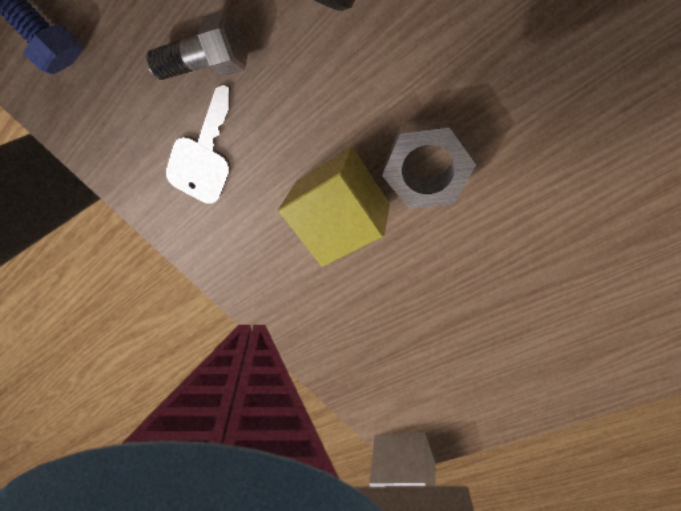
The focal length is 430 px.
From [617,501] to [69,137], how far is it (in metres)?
2.079

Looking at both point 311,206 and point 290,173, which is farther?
point 290,173

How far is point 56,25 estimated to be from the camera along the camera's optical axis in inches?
6.78

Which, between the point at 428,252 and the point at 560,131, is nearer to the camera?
the point at 560,131

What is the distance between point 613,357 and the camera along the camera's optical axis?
227 mm

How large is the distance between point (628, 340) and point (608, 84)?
13.1cm

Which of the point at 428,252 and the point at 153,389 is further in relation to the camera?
the point at 153,389

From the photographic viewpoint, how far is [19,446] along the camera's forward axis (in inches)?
86.33

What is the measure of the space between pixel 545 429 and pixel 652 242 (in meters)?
0.136

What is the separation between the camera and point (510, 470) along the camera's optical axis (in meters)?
1.627

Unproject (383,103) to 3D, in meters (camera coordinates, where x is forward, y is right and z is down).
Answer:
(0.177, 0.018, -0.063)

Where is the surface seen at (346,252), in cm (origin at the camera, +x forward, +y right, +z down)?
(18.1, 0.3, -0.1)

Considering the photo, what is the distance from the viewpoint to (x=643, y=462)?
1481 millimetres

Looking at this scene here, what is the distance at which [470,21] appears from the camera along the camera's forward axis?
0.157 meters

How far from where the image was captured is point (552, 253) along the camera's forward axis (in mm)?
201

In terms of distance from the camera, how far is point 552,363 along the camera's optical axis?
0.236 meters

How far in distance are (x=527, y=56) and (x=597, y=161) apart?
0.173 ft
